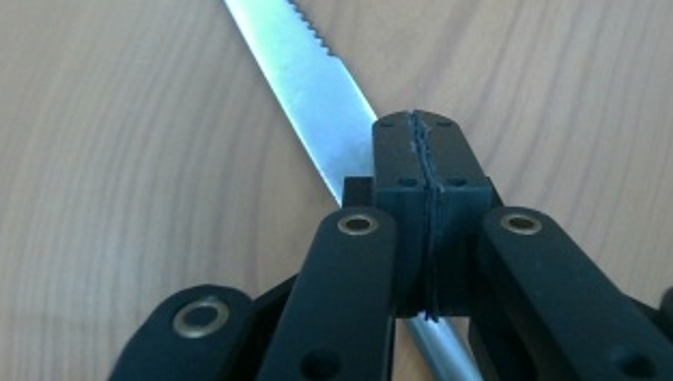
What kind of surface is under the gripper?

A wood-grain surface

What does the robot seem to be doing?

Picking up a knife

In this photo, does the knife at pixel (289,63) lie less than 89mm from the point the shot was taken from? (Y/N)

N.

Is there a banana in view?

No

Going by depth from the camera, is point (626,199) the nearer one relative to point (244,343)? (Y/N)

N.

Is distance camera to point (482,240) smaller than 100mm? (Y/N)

Y.

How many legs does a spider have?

Eight

